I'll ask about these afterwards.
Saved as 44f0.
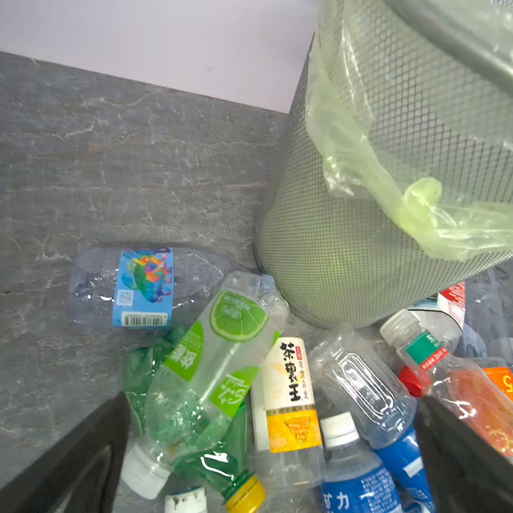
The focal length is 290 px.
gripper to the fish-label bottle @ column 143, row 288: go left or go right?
Left
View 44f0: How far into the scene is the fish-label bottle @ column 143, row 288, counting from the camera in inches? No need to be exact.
10 in
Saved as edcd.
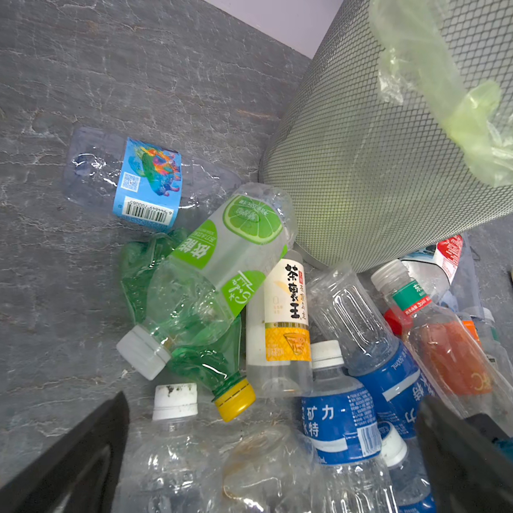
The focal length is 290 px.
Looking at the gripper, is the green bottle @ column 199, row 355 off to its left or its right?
Left
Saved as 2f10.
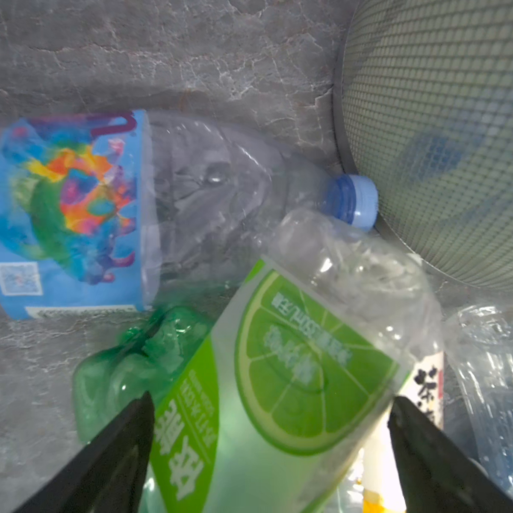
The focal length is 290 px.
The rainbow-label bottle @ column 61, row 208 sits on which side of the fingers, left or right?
Left
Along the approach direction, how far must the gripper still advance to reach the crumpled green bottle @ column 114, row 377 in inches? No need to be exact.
1 in
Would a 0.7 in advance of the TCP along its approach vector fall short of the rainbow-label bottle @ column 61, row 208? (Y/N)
Y
